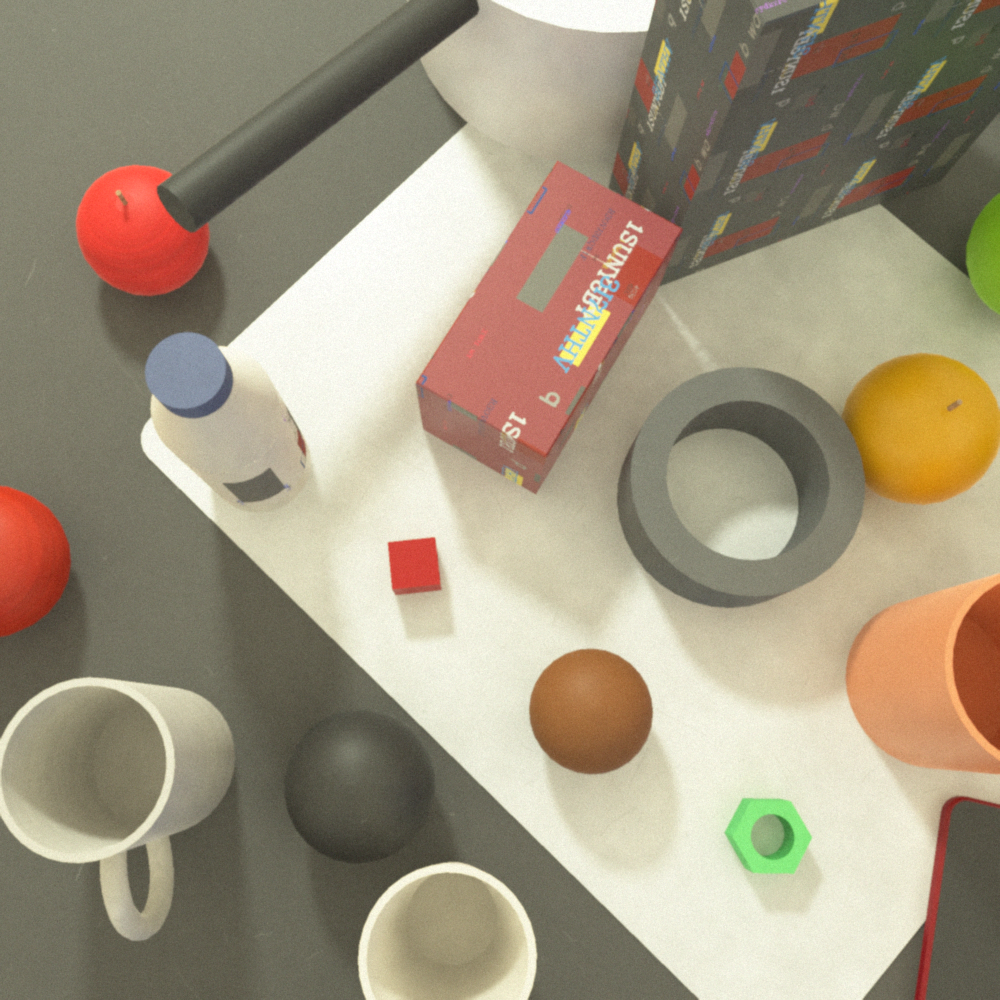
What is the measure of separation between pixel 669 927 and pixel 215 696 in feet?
0.791

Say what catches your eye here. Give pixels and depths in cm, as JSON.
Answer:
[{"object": "ball", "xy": [591, 711], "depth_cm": 45.6}]

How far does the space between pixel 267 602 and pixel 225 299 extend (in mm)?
162

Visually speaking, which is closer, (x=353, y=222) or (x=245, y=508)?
(x=245, y=508)

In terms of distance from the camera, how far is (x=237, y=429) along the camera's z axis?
42.2 centimetres

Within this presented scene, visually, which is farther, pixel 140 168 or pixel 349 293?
pixel 349 293

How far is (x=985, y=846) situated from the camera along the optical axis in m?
0.495

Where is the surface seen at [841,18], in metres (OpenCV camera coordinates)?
(0.118, -0.167, 0.365)

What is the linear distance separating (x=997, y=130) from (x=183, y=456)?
1.551 feet

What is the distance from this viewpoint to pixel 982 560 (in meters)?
0.533

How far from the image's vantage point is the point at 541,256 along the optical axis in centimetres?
48.0

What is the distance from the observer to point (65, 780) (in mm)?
461

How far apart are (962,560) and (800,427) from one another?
4.60 inches

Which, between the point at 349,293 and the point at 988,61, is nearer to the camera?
the point at 988,61

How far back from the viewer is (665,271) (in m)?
0.540

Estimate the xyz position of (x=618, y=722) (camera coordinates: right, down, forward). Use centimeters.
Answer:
(5.1, 9.7, 45.7)

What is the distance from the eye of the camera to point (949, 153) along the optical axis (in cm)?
53.9

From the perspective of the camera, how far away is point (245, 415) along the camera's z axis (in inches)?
16.59
